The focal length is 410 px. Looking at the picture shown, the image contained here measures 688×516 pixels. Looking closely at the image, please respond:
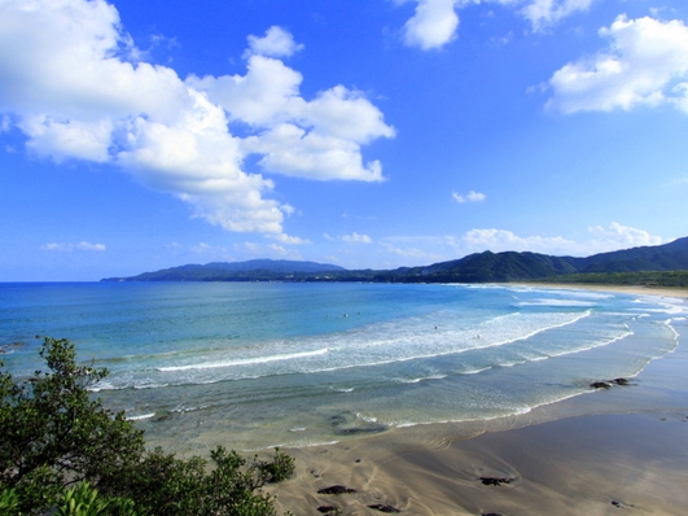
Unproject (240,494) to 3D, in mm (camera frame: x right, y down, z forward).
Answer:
(-1726, 3983, 6852)

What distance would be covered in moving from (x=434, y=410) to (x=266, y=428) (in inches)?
278

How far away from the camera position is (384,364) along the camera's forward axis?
2559 cm

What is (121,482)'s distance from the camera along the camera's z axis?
7386 mm

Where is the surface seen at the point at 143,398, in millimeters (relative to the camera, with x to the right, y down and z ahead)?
(-9414, 6673, 19243)

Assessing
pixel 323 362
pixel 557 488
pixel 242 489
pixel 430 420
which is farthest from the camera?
pixel 323 362

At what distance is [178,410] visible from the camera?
17.7 meters

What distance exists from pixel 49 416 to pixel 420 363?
70.0ft

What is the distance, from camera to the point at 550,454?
42.9 ft

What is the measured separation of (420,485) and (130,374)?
63.2 feet

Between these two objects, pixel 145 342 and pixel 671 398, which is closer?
pixel 671 398

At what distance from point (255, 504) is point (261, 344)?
88.8 ft

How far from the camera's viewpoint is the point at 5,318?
179ft

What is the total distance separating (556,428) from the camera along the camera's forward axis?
15167mm

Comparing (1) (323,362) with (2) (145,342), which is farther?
(2) (145,342)

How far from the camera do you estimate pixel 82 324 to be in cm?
4672

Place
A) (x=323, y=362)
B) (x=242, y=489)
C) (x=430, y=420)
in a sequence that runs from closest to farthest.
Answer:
(x=242, y=489) → (x=430, y=420) → (x=323, y=362)

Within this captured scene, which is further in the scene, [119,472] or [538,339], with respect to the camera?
[538,339]

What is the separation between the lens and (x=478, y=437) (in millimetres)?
14465

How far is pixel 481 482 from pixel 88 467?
32.0ft

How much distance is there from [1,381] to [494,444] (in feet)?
45.5

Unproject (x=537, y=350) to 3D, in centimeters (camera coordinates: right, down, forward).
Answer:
(1403, 681, 2924)

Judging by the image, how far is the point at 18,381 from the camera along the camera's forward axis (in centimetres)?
2205
